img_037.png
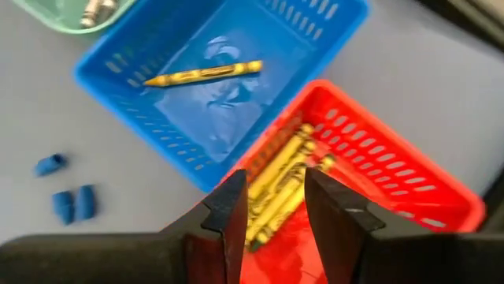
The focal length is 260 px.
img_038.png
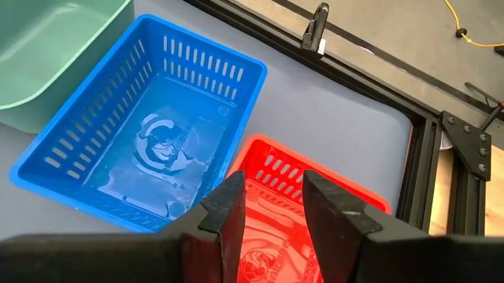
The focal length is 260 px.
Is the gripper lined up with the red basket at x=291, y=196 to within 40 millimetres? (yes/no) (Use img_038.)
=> no
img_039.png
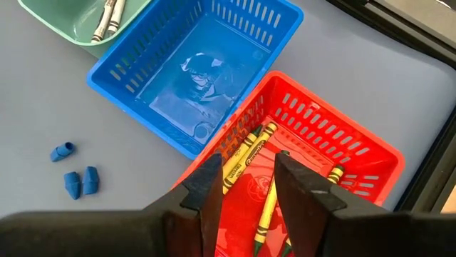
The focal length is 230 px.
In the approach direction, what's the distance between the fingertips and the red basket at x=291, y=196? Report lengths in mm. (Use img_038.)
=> 93
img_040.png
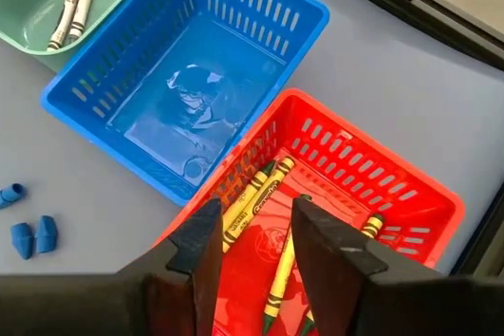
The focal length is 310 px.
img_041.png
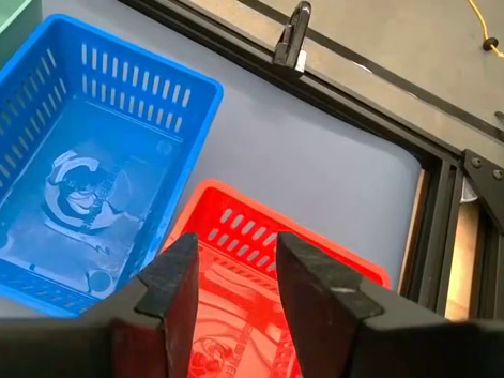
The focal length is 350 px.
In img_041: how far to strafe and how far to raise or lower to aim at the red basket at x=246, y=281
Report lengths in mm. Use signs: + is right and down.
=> (14, 75)
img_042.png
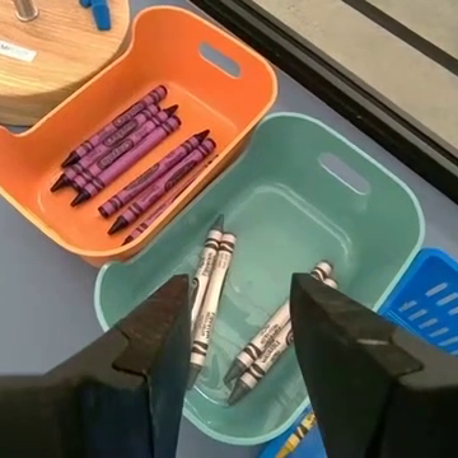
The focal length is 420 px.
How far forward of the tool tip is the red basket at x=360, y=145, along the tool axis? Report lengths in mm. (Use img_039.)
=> 60
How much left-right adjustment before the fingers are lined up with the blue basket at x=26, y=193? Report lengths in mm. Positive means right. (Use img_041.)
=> -122
